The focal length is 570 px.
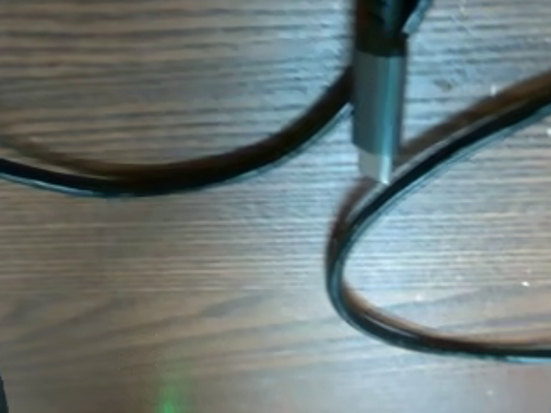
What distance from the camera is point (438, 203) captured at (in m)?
0.147

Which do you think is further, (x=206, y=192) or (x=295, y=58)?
(x=206, y=192)

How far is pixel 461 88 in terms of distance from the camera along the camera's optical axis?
0.391 ft

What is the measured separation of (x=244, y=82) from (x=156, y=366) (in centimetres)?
14.9

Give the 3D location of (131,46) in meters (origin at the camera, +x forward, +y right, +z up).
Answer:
(0.115, -0.029, 0.033)

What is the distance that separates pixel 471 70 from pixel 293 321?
113mm

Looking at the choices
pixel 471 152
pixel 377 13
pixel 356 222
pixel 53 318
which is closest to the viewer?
pixel 377 13

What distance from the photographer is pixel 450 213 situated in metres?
0.150

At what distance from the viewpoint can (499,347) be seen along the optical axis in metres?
0.206

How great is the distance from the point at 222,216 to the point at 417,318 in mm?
80

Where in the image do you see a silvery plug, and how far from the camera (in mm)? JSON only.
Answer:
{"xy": [375, 110], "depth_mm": 108}

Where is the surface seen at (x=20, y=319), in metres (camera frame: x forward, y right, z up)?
(0.207, -0.092, -0.041)

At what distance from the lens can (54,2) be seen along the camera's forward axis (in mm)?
108

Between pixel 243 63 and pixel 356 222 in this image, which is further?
pixel 356 222

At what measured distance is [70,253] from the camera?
0.173m

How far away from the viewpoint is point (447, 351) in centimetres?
20.9

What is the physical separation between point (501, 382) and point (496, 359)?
0.022m

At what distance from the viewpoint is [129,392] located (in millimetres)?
253
